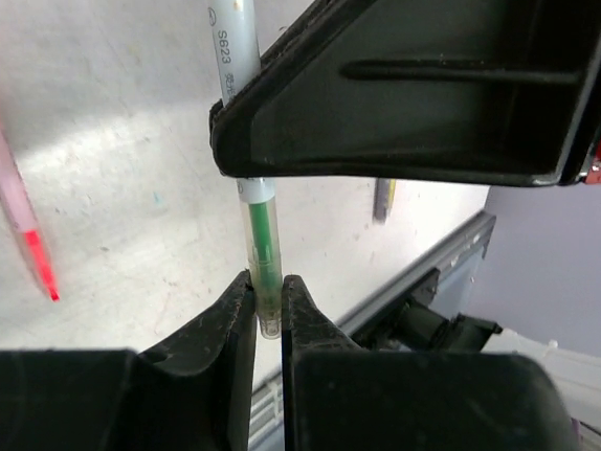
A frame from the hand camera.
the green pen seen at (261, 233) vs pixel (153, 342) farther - Pixel (153, 342)
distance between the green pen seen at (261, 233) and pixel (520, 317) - 80.4 cm
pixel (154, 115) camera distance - 21.4 cm
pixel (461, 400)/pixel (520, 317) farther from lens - Pixel (520, 317)
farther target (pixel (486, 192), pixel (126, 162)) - Pixel (486, 192)
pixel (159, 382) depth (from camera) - 4.1 cm
